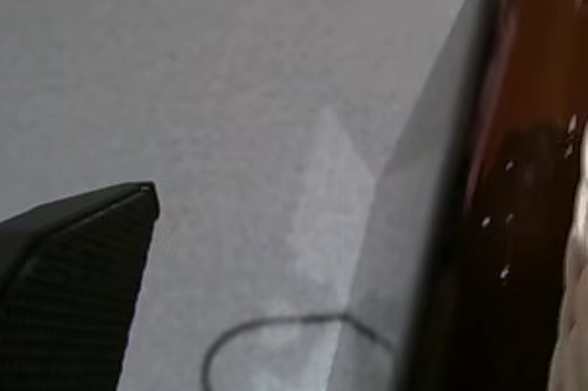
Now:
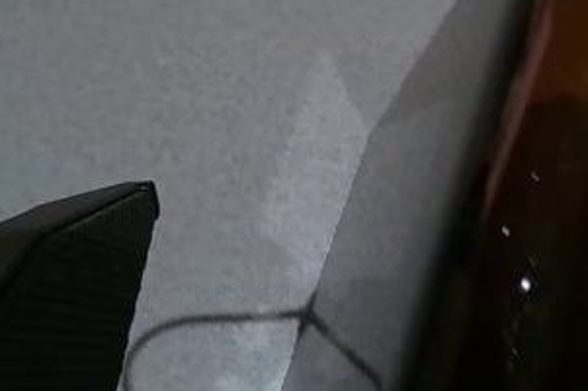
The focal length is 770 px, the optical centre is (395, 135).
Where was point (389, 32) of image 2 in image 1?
[388, 82]
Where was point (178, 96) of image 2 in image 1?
[192, 164]
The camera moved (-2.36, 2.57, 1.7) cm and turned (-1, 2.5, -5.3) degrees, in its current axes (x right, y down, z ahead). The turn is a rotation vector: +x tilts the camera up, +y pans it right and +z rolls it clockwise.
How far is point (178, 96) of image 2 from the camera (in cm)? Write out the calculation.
Same point in image 1: (192, 164)
Lens distortion: small
Without the rotation = (192, 164) rotated by (1, -2.5, 5.3) degrees = (155, 130)
Parallax in y = 130 - 96 = 34 px
Pixels from centre = 130 - 135 = -5 px
Depth = (focal length * move down - pixels from centre * move ahead) / parallax = (770 * 2.57 - (-5) * 1.7) / 34 = (1978.9 - (-8.5)) / 34 = 1987.4 / 34 = 58.5 cm
